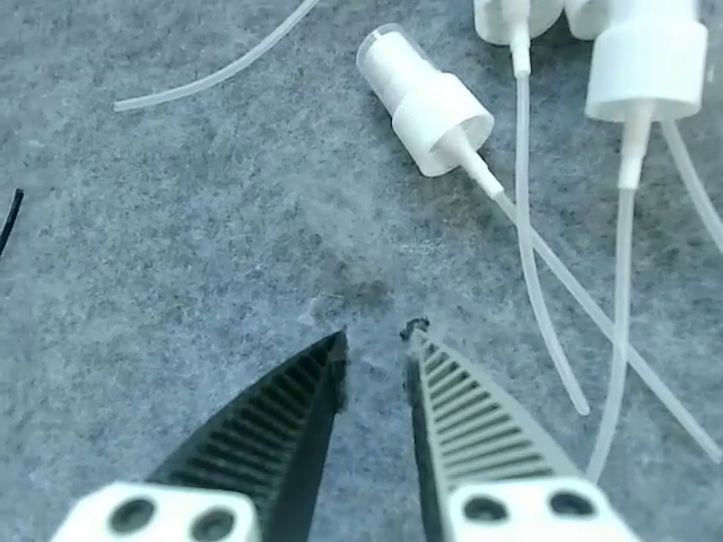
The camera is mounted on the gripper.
The camera is separated from the grey mat at (170, 227) by 16 cm.
The actual distance between the grey mat at (170, 227) and the surface at (590, 267) is close to 12 cm.
The difference in camera distance, the white spray tops at (430, 106) minus the surface at (465, 425), is 3 cm.
The surface at (262, 403) sits 10 cm from the camera.
distance from the white spray tops at (430, 106) to the surface at (465, 425) is roughly 7 cm
The camera sees the surface at (693, 446) at a depth of 12 cm.
